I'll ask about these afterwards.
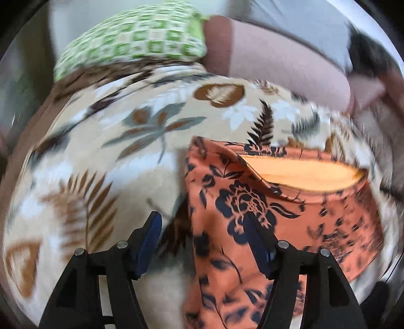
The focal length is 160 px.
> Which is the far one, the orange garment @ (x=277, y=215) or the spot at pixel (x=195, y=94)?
the spot at pixel (x=195, y=94)
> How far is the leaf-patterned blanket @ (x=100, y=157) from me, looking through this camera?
about 21.0 centimeters
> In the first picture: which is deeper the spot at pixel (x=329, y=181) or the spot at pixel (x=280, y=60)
the spot at pixel (x=280, y=60)
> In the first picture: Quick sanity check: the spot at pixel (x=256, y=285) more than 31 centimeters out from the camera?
no
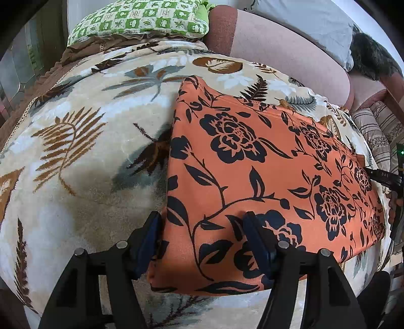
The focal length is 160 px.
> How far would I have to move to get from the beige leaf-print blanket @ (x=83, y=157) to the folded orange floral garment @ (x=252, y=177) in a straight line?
about 18.2 centimeters
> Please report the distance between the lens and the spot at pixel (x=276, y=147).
about 17.8 centimeters
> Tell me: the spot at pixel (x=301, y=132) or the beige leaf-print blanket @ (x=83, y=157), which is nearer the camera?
the beige leaf-print blanket @ (x=83, y=157)
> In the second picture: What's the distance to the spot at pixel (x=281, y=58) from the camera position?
about 40.2 centimeters
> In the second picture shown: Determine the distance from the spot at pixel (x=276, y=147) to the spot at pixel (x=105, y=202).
about 20.0 centimeters
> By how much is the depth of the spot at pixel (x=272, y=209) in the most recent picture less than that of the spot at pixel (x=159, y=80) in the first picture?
19.8 centimeters
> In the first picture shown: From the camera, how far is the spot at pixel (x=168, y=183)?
about 20.3 centimeters
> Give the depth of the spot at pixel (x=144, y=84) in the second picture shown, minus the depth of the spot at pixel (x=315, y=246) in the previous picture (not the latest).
7.7 centimeters
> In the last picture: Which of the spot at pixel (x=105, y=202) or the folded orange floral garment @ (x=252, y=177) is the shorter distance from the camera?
the spot at pixel (x=105, y=202)
